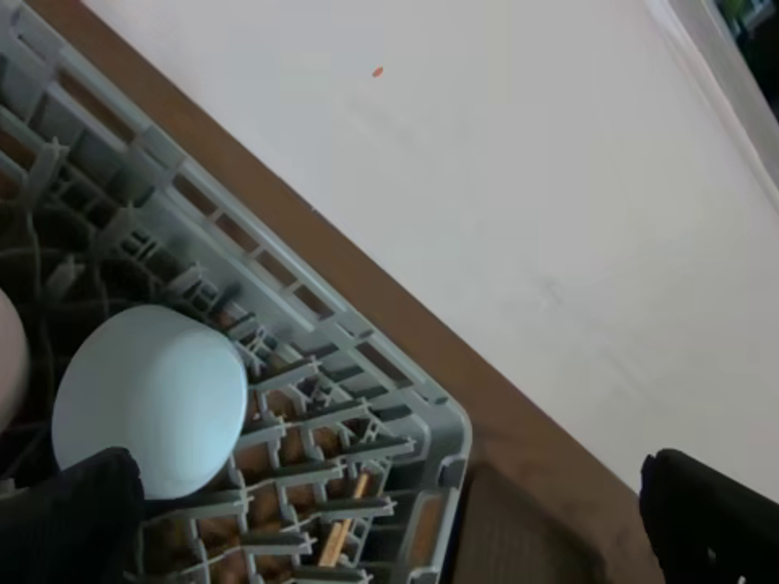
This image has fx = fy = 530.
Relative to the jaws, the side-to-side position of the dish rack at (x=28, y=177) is 23.3 centimetres to the left.
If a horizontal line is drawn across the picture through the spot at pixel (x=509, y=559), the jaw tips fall above it.
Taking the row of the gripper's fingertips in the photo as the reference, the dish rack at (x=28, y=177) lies above it.
